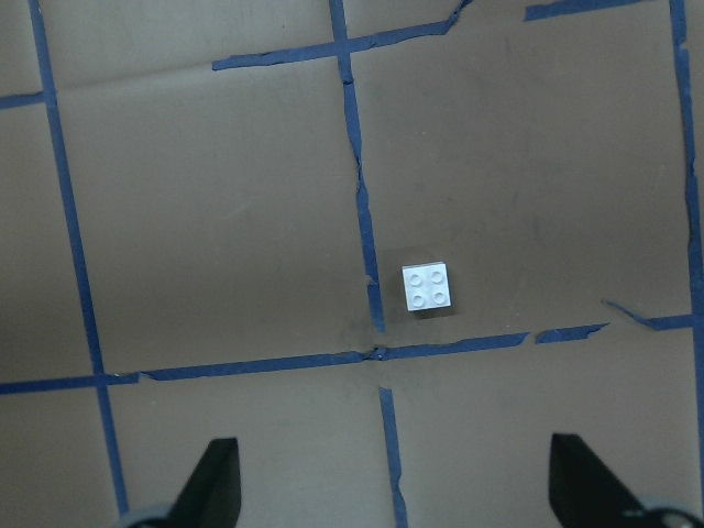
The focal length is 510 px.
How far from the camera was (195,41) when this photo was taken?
392mm

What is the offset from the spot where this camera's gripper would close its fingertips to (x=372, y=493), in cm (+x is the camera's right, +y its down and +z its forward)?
(0.3, 12.8, 25.4)

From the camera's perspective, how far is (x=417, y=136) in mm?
383

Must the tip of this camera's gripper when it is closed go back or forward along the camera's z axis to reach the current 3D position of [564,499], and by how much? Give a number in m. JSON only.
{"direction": "back", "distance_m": 0.026}

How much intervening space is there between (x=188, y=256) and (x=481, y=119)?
9.83 inches

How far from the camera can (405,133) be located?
383 mm

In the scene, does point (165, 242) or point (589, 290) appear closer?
point (589, 290)

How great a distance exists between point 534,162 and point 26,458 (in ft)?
1.601

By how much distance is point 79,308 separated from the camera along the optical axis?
424 millimetres

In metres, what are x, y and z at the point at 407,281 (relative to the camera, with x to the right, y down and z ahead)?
(0.039, 0.012, 0.373)

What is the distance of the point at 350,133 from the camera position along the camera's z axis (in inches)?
15.25

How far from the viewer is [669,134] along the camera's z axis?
36.5 cm

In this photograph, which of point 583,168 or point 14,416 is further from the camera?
point 14,416

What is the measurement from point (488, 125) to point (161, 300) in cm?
29.0

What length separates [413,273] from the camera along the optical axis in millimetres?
371

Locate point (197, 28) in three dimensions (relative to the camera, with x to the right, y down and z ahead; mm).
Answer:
(-120, -181, 391)

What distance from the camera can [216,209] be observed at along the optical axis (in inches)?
15.89

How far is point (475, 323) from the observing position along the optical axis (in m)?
0.392

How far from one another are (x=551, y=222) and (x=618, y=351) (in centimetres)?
11.0

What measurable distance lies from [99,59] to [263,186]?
164 millimetres

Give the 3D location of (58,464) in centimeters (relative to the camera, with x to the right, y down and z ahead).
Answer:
(-25.6, 17.4, 44.0)

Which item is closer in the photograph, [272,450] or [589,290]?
[589,290]

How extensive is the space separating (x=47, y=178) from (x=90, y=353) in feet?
0.485

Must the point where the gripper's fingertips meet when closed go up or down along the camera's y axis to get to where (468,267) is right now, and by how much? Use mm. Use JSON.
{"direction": "up", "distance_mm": 55}

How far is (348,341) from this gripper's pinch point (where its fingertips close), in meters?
0.244
